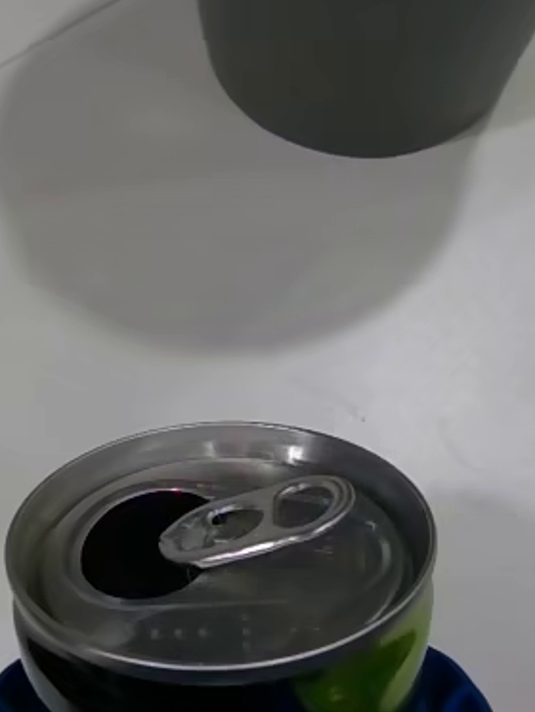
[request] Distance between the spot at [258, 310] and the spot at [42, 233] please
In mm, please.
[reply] 105 millimetres
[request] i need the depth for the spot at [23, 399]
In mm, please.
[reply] 311 millimetres
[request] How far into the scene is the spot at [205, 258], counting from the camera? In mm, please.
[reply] 339 millimetres
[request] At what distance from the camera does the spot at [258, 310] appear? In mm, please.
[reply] 330 millimetres
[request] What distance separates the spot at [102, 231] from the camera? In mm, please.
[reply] 343 millimetres
